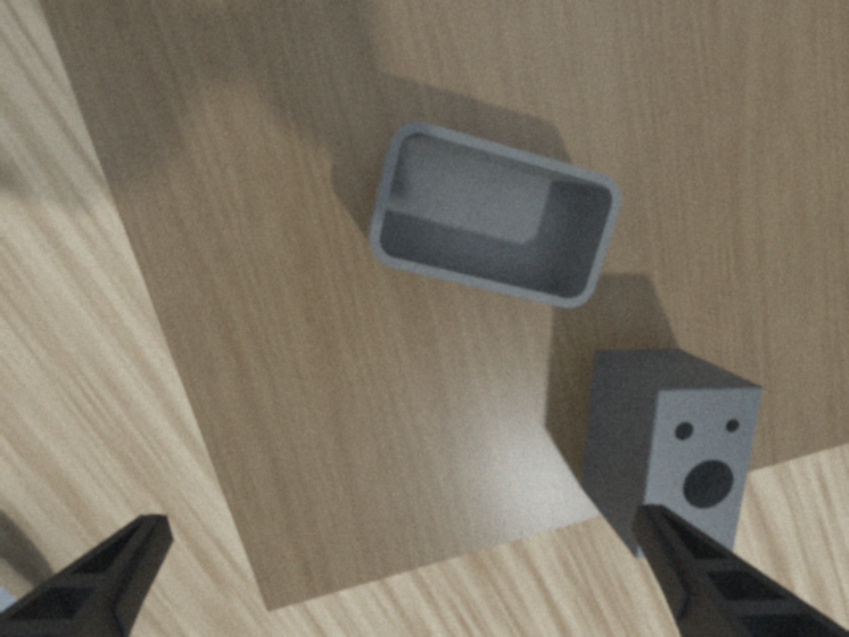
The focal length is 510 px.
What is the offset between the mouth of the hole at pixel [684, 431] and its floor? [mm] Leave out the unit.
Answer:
5
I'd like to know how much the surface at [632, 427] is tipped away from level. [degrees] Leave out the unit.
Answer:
90
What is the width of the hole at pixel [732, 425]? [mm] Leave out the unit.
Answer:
5
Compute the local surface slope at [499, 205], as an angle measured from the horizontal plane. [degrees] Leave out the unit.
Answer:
0
